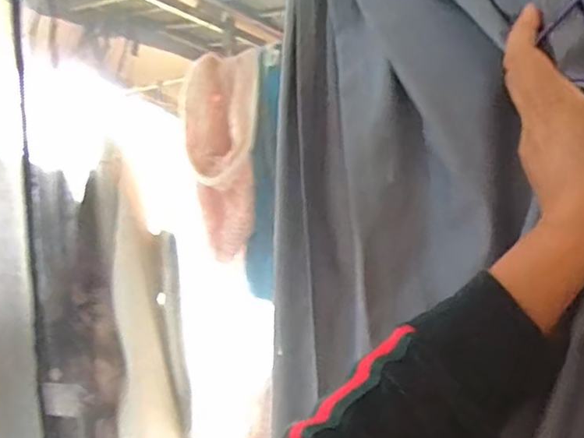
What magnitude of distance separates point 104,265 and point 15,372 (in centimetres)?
24.1

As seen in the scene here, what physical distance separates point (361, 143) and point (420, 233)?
8.4cm

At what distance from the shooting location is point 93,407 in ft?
2.567

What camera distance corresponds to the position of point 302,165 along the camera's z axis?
1.614 ft

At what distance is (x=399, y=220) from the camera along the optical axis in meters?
0.447

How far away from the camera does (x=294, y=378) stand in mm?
512

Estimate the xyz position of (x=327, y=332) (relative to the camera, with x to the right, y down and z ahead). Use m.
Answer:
(0.033, 0.105, 0.515)

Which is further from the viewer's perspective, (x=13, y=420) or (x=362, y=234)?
(x=13, y=420)

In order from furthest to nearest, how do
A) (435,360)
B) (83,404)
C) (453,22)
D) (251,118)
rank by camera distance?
(83,404) → (251,118) → (453,22) → (435,360)

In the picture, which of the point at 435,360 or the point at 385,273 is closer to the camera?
the point at 435,360

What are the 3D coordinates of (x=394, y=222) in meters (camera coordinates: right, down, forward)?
(0.082, 0.003, 0.446)

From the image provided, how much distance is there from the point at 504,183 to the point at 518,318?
4.98 inches

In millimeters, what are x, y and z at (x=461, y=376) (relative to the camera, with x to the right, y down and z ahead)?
(98, 91, 317)

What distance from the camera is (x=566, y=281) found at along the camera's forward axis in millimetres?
322

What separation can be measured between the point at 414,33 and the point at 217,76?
42.7cm

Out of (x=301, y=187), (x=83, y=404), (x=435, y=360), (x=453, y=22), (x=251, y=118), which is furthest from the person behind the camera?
(x=83, y=404)

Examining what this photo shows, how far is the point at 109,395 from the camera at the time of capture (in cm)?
76.9

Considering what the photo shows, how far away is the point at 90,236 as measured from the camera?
776mm

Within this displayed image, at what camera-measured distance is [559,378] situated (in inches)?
13.44

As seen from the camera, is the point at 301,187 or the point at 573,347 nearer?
the point at 573,347

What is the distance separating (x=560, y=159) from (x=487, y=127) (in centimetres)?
8.8

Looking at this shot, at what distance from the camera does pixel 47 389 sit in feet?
2.673

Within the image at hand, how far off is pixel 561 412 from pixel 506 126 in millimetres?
202
